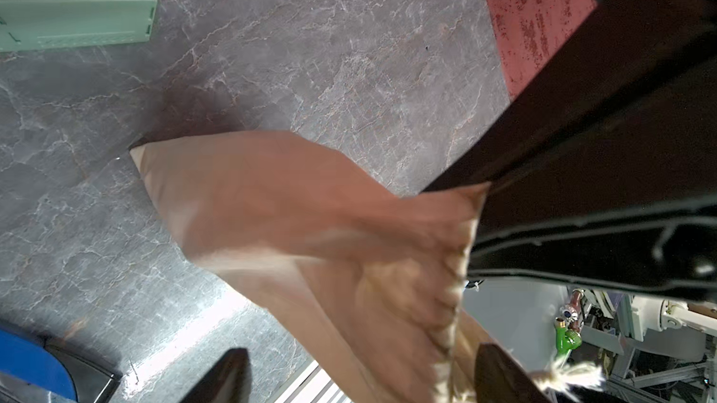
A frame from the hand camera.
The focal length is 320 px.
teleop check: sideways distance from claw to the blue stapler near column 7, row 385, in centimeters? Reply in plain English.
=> Lining my fingers up with the blue stapler near column 7, row 385 takes a sideways move of 24.8 cm to the left.
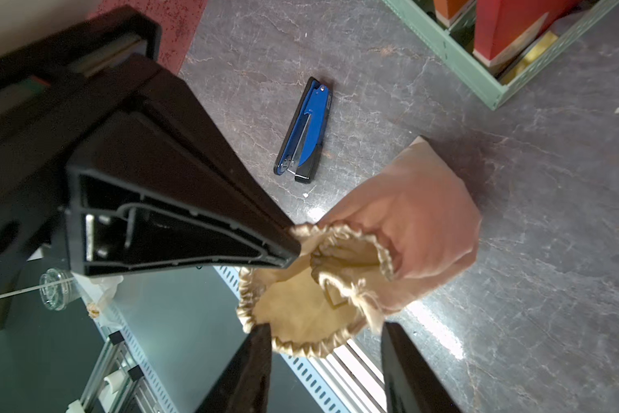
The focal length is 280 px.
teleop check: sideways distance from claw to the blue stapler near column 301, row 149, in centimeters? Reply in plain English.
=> Lining my fingers up with the blue stapler near column 301, row 149 takes a sideways move of 3.7 cm to the left.
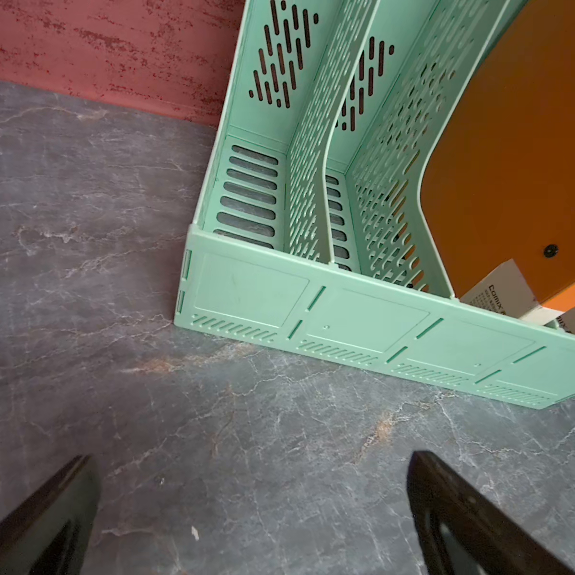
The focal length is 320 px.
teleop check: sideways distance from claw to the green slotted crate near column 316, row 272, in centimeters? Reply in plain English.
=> Lining my fingers up with the green slotted crate near column 316, row 272 takes a sideways move of 3.5 cm to the right.
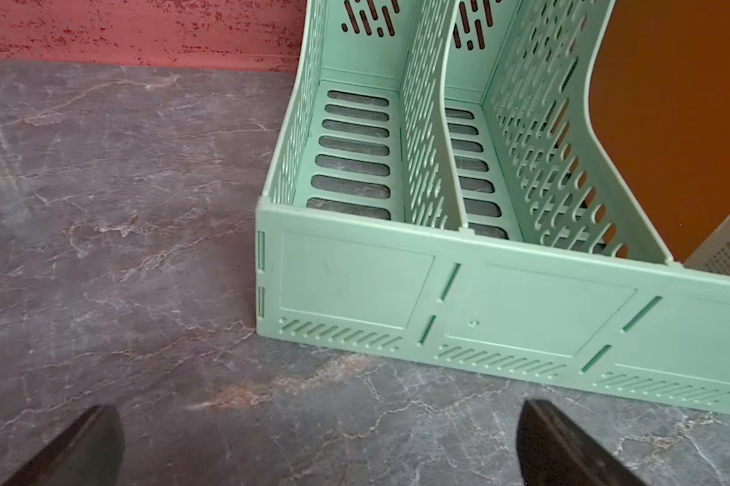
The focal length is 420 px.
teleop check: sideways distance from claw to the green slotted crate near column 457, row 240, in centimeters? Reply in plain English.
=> Lining my fingers up with the green slotted crate near column 457, row 240 takes a sideways move of 5.2 cm to the right.
